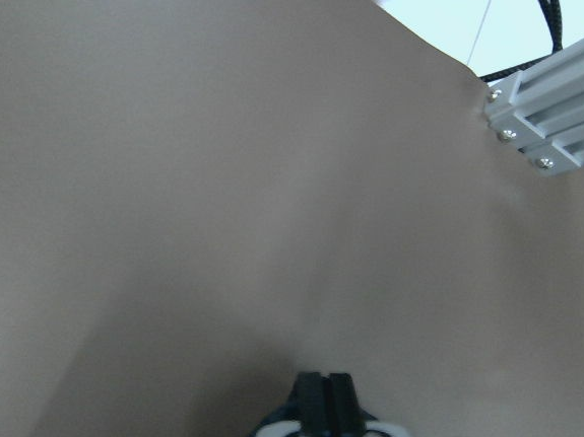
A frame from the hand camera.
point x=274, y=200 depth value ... 236 millimetres
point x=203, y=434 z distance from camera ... 204 millimetres
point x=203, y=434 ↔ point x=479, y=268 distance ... 177 millimetres
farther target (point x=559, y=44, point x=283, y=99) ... point x=559, y=44
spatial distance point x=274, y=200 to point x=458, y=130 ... 129 millimetres
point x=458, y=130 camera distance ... 286 millimetres
